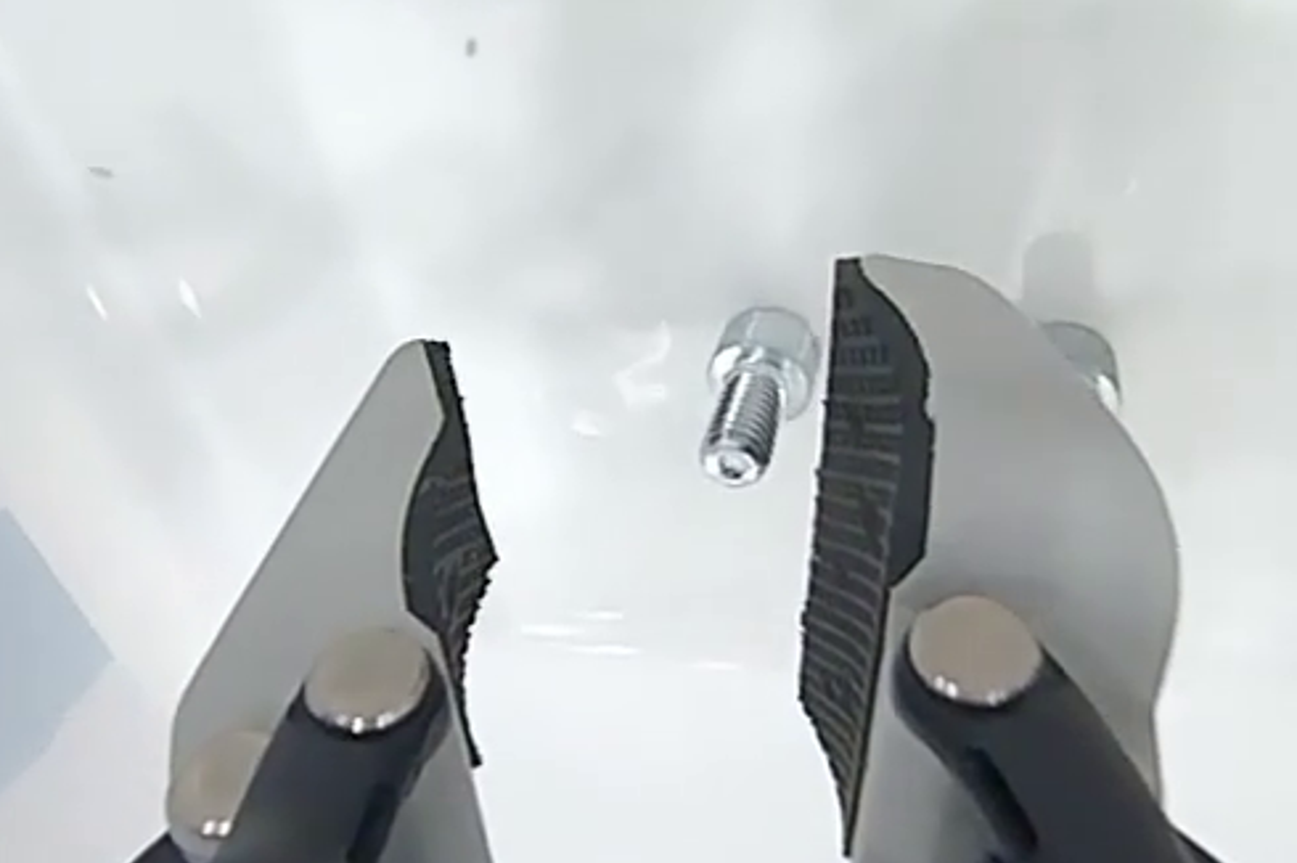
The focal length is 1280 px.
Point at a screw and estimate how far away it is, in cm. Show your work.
Position in the image: (768, 358)
Endpoints: (733, 485), (777, 308)
Size in the image = sqrt((777 - 733)^2 + (485 - 308)^2) = 182 px
Actual size: about 2.2 cm
Depth = focal length * actual size / size in the image = 1280 * 2.2 / 182 = 15.5 cm
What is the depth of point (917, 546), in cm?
9.7
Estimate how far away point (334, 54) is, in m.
0.140
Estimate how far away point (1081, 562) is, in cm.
9.6
